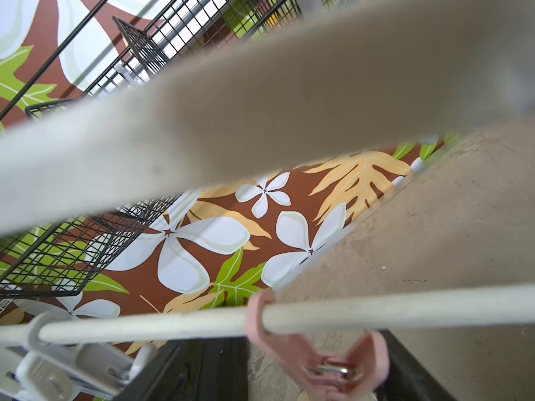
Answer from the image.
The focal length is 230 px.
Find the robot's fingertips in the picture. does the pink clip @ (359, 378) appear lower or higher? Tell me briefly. The pink clip @ (359, 378) is lower in the picture.
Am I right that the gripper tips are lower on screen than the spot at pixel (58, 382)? No.
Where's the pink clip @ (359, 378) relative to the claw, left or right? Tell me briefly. Relative to the end effector, the pink clip @ (359, 378) falls on the right.
